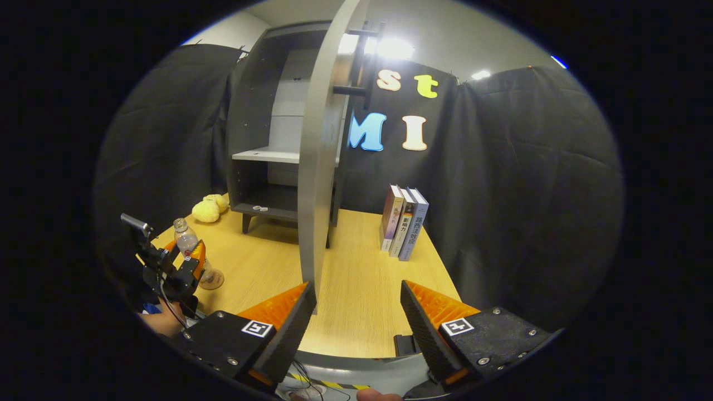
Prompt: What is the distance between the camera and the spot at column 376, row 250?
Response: 629 millimetres

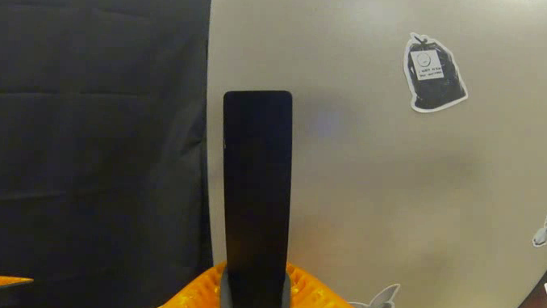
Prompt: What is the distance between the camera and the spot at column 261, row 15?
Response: 157 millimetres

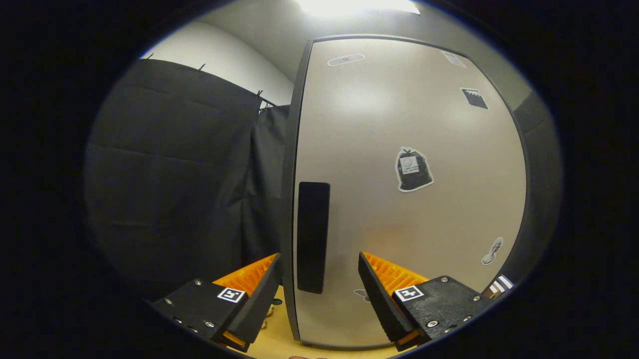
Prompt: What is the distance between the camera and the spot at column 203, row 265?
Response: 436 millimetres

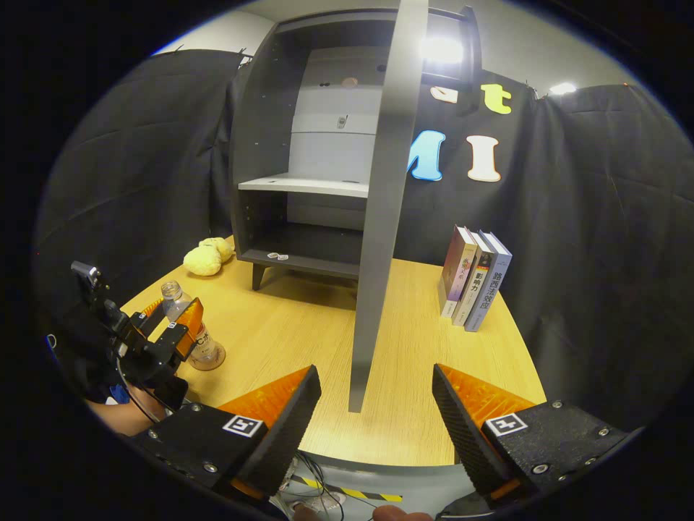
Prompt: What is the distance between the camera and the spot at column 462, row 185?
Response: 880 millimetres

